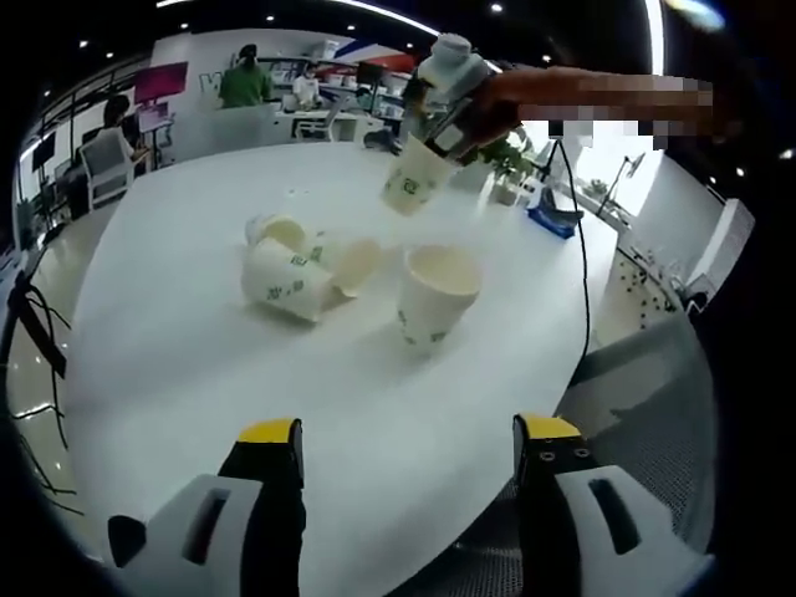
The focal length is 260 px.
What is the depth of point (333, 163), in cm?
73.7
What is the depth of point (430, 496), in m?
0.17
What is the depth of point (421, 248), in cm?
23.7
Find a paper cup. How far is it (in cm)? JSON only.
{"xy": [440, 276], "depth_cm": 24.8}
